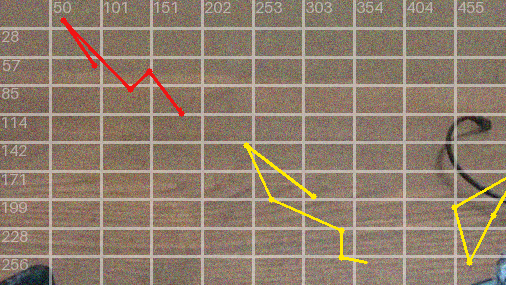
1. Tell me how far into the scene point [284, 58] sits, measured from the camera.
59.6 centimeters
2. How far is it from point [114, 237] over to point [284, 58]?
34.3 centimeters
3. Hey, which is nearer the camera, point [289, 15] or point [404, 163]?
point [404, 163]
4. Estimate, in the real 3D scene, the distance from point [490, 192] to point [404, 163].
8.2 centimeters
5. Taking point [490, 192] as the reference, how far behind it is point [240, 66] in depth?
22.7 centimeters
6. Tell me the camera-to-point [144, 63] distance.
61.6 centimeters
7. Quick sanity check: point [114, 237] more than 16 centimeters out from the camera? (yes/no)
yes
